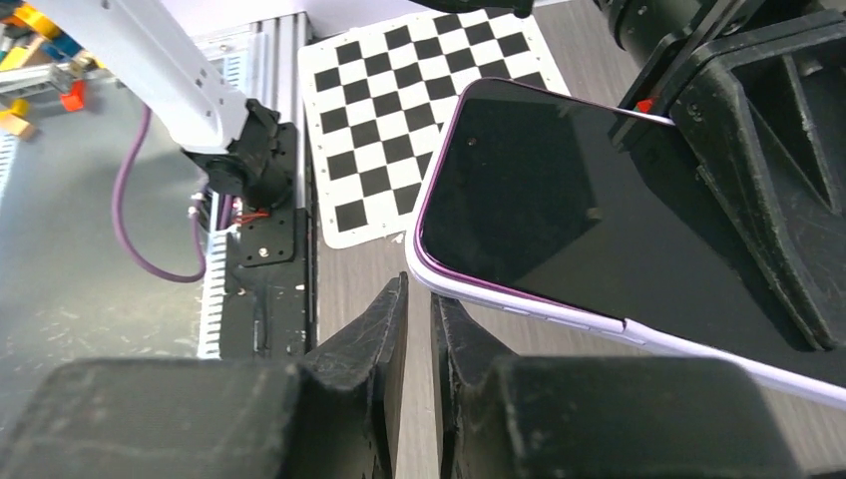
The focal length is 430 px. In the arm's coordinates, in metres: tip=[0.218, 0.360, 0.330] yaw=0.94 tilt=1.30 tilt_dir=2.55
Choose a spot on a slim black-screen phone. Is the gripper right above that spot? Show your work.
Slim black-screen phone: at (559, 221)
Going straight down, the gripper lands at: (416, 289)
Gap right in the image ≈ 0.047 m
Gap up in the image ≈ 0.013 m
Image right, in the arm's axes = (cos(yaw), sin(yaw)) = (cos(0.94), sin(0.94)) = (0.590, 0.808)
Image up, in the arm's axes = (-sin(yaw), cos(yaw)) = (-0.808, 0.590)
Move = gap right · image right + gap up · image up = 0.047 · (0.590, 0.808) + 0.013 · (-0.808, 0.590) = (0.017, 0.046) m
Goal = tip + move = (0.218, 0.360) + (0.017, 0.046) = (0.235, 0.406) m
Length of the move = √(0.017² + 0.046²) = 0.049 m
Lined up (within 0.02 m)? 0.049 ≥ 0.02, so no
